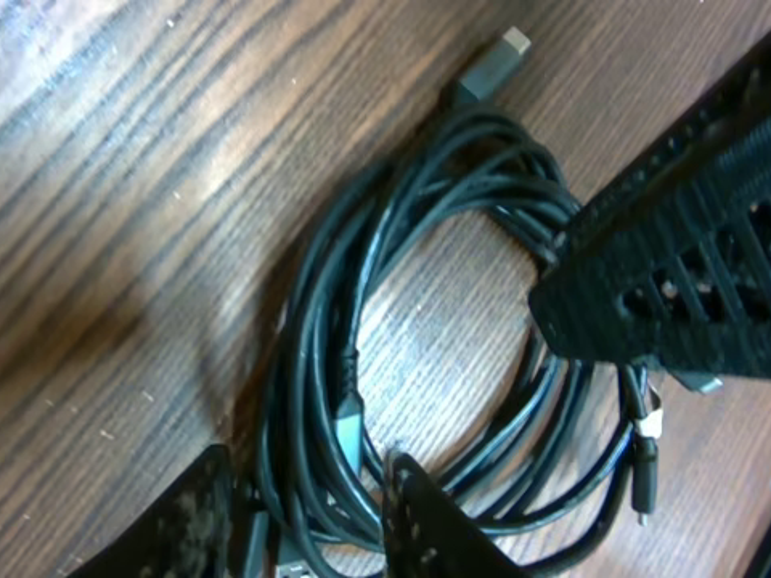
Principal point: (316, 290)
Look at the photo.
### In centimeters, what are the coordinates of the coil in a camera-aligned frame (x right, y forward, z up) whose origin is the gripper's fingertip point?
(0.7, 3.4, 2.6)

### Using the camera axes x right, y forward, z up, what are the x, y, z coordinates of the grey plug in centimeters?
(5.1, 14.8, 6.3)

